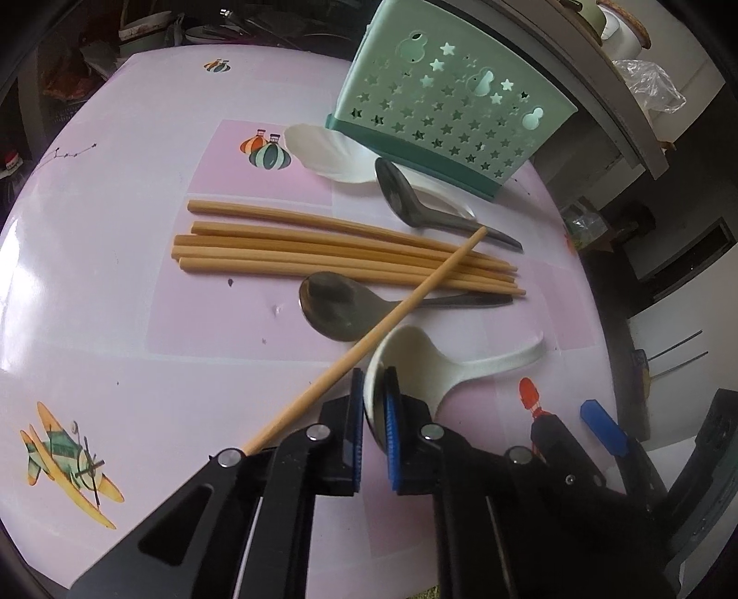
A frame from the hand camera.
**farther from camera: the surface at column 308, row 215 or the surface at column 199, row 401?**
the surface at column 308, row 215

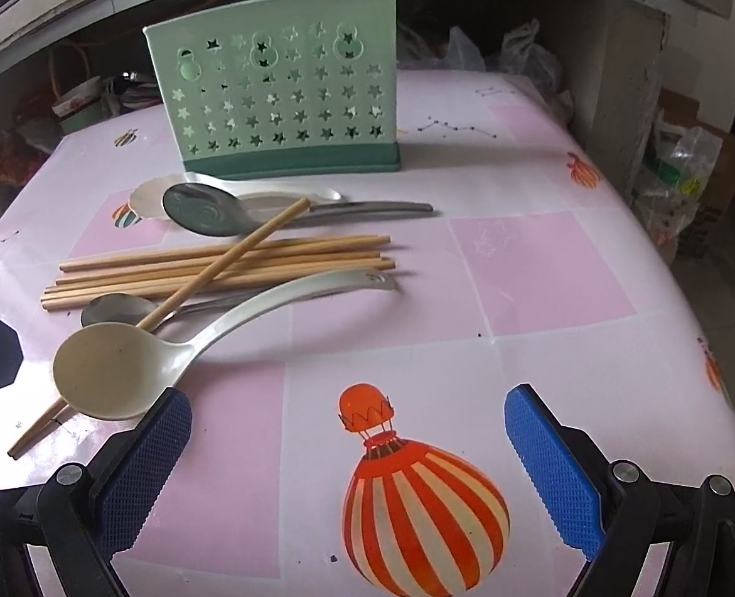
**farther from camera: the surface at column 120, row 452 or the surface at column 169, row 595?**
the surface at column 169, row 595

